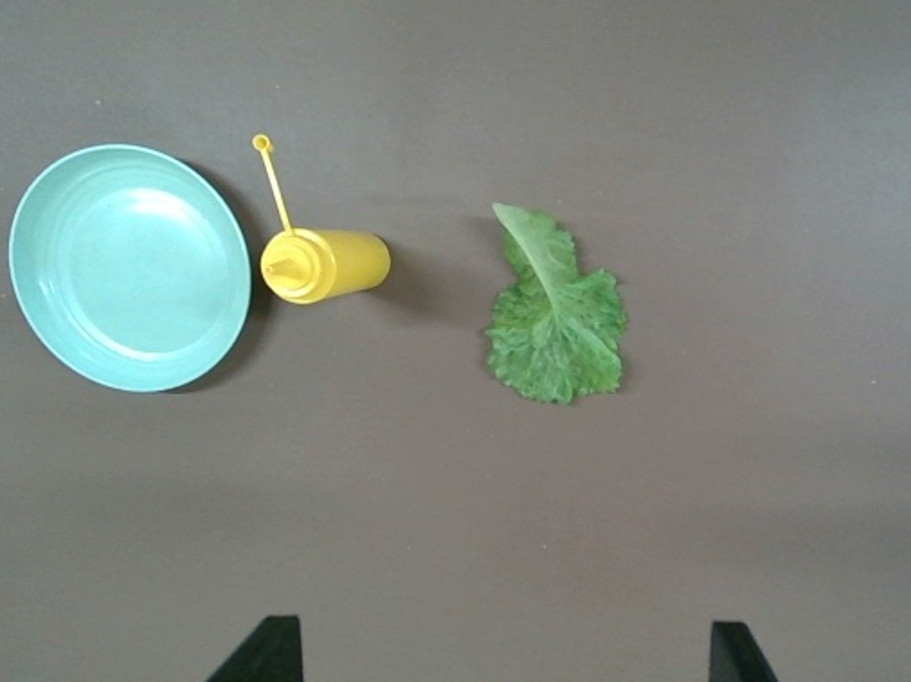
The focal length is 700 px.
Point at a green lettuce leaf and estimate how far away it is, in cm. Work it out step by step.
Location: (555, 306)
Edges: (551, 401), (562, 227)
Size in the image = √((562 − 551)² + (401 − 227)²) = 174 px
Actual size ≈ 14.3 cm
Depth = focal length × actual size / size in the image = 700 × 14.3 / 174 = 57.5 cm
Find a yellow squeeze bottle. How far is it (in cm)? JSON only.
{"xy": [330, 265], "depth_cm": 44.4}
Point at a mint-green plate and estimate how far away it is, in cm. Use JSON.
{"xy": [132, 265], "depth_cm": 58.0}
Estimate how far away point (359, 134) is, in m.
0.559
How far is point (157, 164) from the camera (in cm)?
55.0
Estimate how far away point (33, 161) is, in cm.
57.2
